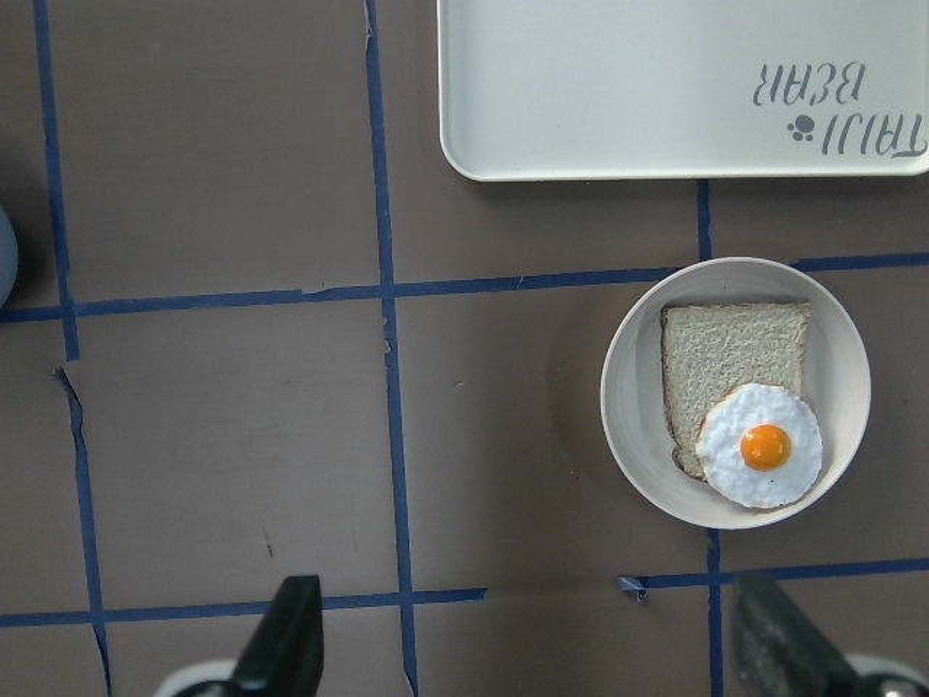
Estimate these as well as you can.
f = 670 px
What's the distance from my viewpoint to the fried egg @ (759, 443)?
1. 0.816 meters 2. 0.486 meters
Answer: 2
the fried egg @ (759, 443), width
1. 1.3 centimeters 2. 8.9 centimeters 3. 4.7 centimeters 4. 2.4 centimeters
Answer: 2
